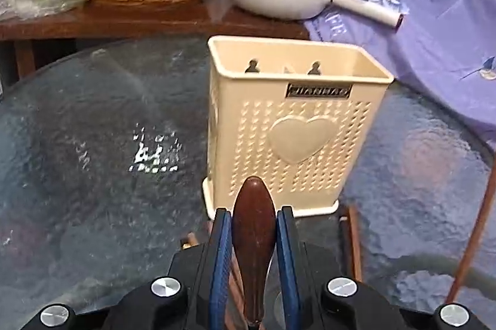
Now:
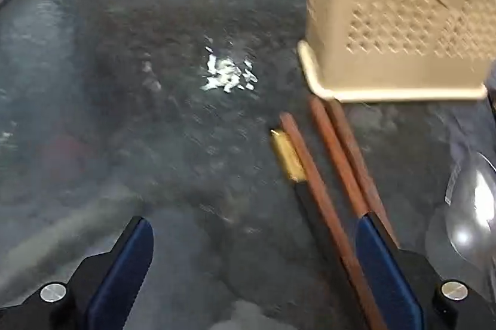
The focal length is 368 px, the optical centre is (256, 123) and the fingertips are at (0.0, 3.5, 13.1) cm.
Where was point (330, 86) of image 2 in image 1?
[220, 211]
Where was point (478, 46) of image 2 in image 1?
[322, 181]
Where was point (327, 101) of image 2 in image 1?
[215, 222]
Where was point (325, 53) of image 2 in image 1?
[216, 191]
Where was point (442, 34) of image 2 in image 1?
[294, 179]
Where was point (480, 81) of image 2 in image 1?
[332, 199]
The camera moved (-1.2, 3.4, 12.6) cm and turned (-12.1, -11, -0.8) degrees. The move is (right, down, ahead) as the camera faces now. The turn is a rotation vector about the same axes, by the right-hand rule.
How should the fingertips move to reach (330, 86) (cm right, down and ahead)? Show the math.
Same point in image 1: (220, 211)
Lens distortion: too large to triangulate
Estimated depth ≈ 21.4 cm
Right of the camera = (x − centre x) × depth / focal length = (330 − 256) × 21.4 / 368 = 4.3 cm
Down from the camera = (y − centre y) × depth / focal length = (86 − 123) × 21.4 / 368 = -2.2 cm
From the fingertips = (right, down, depth) − fingertips = (4.3, -2.2, 21.4) − (0.0, 3.5, 13.1) = (4.3, -5.7, 8.3) cm
If I closed now, would that point be between the fingertips? no
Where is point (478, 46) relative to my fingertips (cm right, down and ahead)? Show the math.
Same point in image 1: (322, 181)
Lens distortion: too large to triangulate
Estimated depth ≈ 19.4 cm
Right of the camera ≈ 13.8 cm
Down from the camera ≈ -4.8 cm
From the fingertips = (right, down, depth) − fingertips = (13.8, -4.8, 19.4) − (0.0, 3.5, 13.1) = (13.8, -8.3, 6.3) cm
If I closed now, would that point be between the fingertips? no
